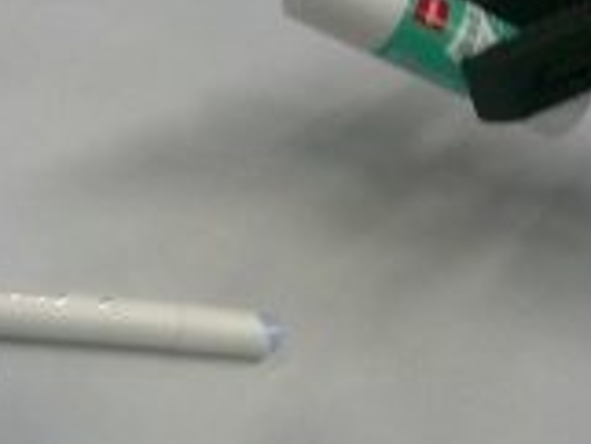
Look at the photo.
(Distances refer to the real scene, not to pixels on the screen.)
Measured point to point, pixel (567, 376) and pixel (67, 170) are 17.2 cm apart.
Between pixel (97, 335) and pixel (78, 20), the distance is 14.9 cm.
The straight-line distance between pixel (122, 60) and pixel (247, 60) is 5.3 cm.
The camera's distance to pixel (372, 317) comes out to 24.9 cm.
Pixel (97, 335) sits 20.4 cm from the camera.
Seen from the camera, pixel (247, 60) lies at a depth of 32.2 cm.
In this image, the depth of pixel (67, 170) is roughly 24.7 cm.
